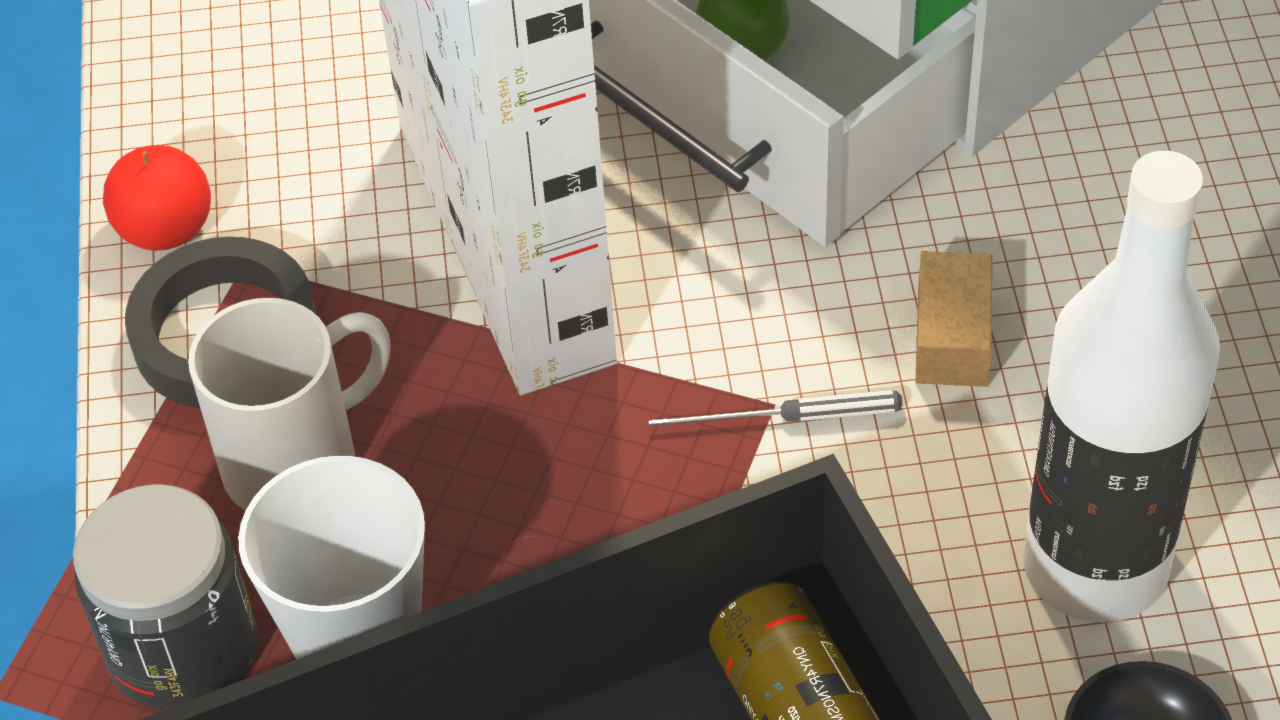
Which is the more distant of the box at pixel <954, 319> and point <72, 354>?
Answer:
Point <72, 354>, by depth.
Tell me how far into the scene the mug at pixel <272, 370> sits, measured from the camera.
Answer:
I'd say 1.39 m.
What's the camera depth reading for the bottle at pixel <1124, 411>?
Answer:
About 1.17 m from the camera.
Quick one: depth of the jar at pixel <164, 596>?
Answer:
About 1.23 m.
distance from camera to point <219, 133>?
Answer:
About 1.55 m.
